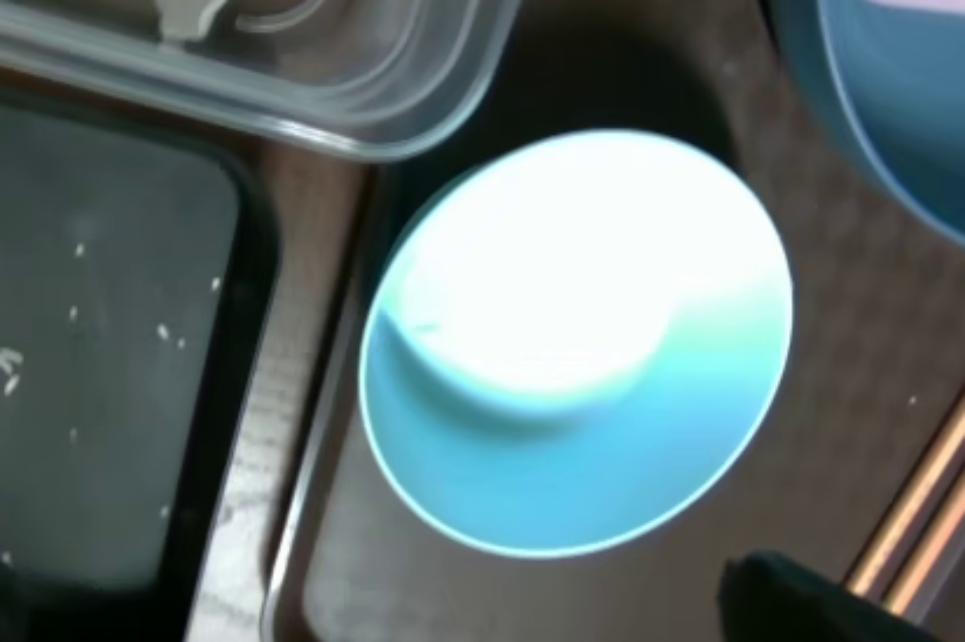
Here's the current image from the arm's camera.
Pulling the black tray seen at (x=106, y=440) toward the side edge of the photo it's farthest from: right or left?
right
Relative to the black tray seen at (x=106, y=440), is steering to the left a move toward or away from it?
toward
